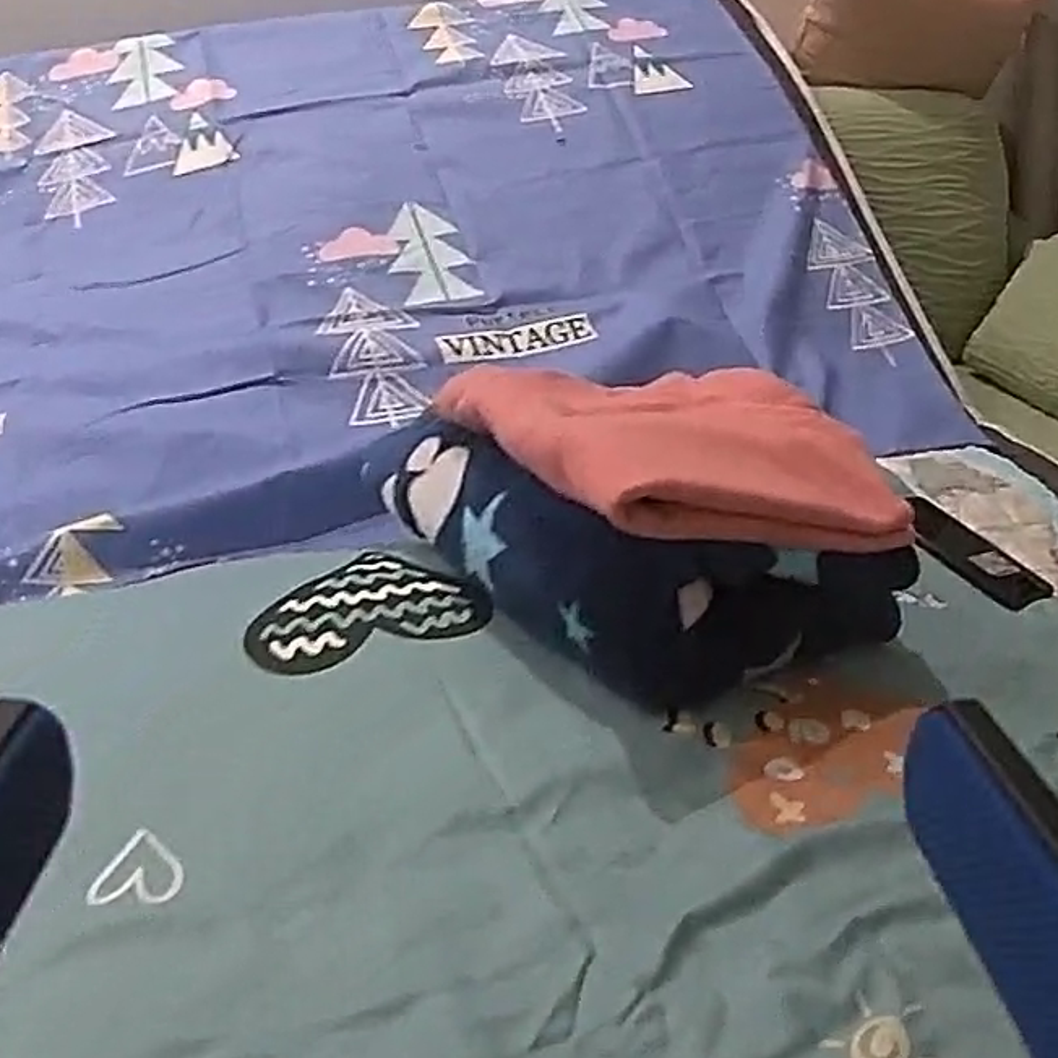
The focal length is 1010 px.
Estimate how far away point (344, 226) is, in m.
1.057
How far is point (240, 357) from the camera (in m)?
0.916
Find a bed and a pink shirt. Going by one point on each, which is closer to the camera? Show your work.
Bed: at (365, 1031), depth ≈ 30.7 cm
Pink shirt: at (698, 471), depth ≈ 45.3 cm
Depths: 30.7 < 45.3
Answer: bed
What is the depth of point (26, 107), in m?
1.089
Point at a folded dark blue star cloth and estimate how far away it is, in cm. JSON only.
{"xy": [641, 601], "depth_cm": 45.9}
